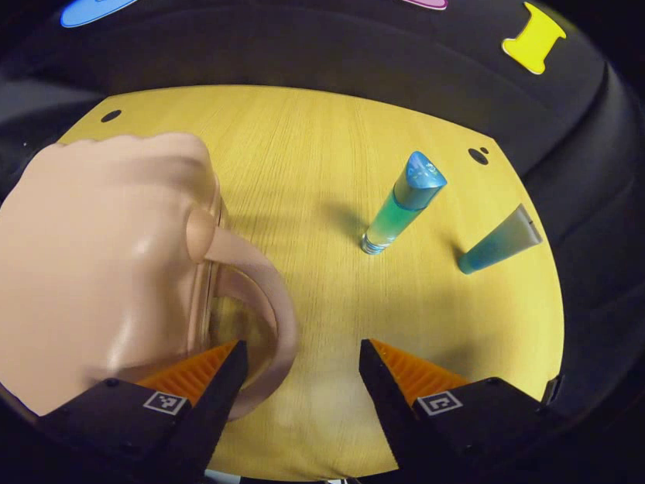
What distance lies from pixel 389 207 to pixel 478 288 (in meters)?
0.204

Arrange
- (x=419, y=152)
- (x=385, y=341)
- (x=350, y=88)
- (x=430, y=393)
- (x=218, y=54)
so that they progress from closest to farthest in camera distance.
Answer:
(x=430, y=393) → (x=419, y=152) → (x=385, y=341) → (x=218, y=54) → (x=350, y=88)

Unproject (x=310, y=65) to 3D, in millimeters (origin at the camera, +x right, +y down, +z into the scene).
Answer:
(-15, -386, 364)

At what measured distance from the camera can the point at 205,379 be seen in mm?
90

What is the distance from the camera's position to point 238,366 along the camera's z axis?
0.118 meters

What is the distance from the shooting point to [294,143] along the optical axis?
1.145 feet

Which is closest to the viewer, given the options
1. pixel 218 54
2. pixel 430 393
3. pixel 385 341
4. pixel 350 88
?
pixel 430 393

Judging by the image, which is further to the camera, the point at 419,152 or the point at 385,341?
the point at 385,341

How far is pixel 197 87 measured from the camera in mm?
399

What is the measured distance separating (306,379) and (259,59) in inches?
22.73

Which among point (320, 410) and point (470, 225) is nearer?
point (320, 410)

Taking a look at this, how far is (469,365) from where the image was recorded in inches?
9.05

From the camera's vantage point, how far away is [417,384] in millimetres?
90

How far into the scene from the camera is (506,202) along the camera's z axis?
398 millimetres

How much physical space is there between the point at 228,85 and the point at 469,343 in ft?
2.224

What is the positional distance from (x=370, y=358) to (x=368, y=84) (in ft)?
1.722

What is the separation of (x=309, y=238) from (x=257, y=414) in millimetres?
222

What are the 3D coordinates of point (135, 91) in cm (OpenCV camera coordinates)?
(-46.9, -43.4, 37.9)

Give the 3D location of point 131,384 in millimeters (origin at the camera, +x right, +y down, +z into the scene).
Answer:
(-79, 71, 64)

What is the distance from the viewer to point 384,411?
89 millimetres

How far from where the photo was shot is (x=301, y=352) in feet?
0.705

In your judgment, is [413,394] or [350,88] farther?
[350,88]

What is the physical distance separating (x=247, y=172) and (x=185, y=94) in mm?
330
